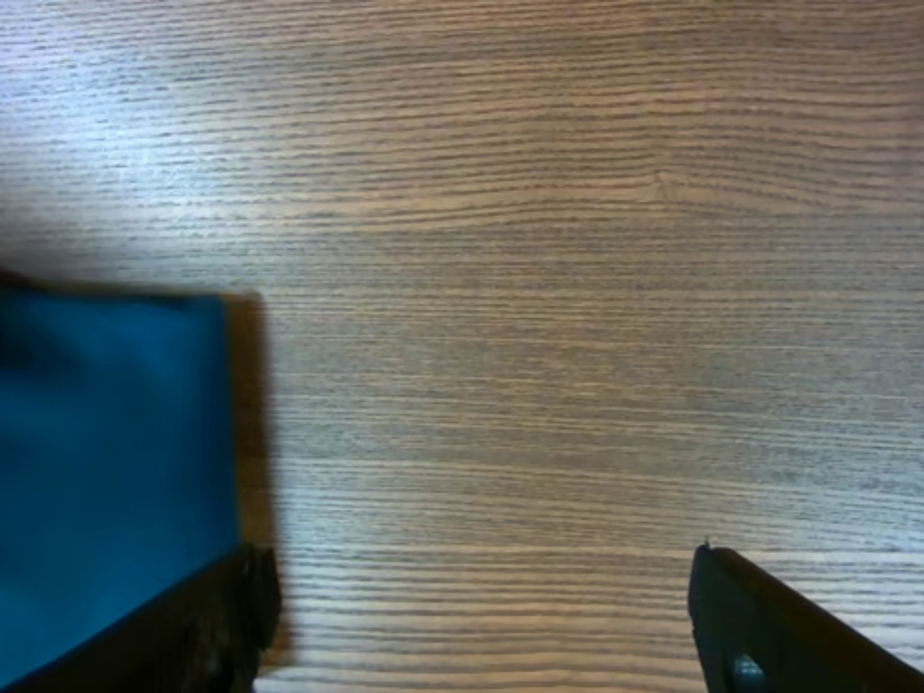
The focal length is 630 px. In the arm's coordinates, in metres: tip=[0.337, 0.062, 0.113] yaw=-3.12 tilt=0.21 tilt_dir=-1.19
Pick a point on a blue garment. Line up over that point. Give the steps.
Blue garment: at (54, 489)
Where the gripper would land: (512, 362)
Gap right in the picture ≈ -0.172 m
Gap up in the picture ≈ -0.052 m
Picture right, in the arm's axes = (cos(yaw), sin(yaw)) = (cos(-3.12), sin(-3.12)) = (-1.000, -0.022)
Picture up, in the arm's axes = (-sin(yaw), cos(yaw)) = (0.022, -1.000)
Move = gap right × picture right + gap up × picture up = -0.172 × (-1.000, -0.022) + (-0.052) × (0.022, -1.000) = (0.171, 0.056) m
Target = tip + move = (0.337, 0.062) + (0.171, 0.056) = (0.508, 0.118) m
Distance to move = √(0.171² + 0.056²) = 0.180 m
Lined up before moving (within 0.02 m)? 0.180 ≥ 0.02, so no
